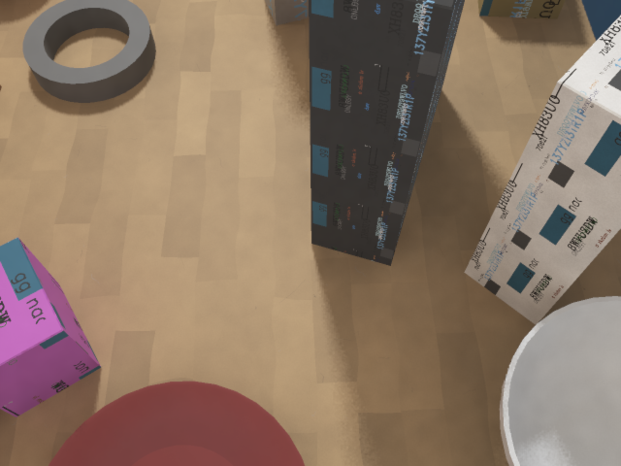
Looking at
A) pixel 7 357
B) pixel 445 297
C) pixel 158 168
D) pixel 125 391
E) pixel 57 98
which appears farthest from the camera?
pixel 57 98

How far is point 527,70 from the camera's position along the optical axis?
1.824 feet

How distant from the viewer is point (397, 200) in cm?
38.2

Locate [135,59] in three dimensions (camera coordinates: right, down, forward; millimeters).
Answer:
(-153, -151, 533)

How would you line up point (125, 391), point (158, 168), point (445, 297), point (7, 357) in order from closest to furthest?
point (7, 357) → point (125, 391) → point (445, 297) → point (158, 168)

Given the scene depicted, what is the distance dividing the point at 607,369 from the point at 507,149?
19.6 centimetres

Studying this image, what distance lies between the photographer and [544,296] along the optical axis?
0.403m

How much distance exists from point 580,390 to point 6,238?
1.423 feet

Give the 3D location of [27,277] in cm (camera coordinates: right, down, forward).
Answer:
(-17.4, 2.7, 37.5)

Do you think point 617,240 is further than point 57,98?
No

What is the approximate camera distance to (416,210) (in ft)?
1.586

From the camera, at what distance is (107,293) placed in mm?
450

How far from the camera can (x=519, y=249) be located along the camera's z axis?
38.7 cm

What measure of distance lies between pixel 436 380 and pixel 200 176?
245mm

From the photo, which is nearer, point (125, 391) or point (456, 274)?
point (125, 391)

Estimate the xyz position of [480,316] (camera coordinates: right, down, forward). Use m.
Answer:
(0.123, 0.060, 0.439)

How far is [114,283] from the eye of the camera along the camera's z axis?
0.453 m

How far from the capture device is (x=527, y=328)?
43.4 cm

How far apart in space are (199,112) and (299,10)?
144 millimetres

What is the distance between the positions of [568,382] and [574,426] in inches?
1.10

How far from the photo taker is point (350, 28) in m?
0.277

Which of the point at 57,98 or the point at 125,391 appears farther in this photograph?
the point at 57,98

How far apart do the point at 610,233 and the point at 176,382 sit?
0.274 meters
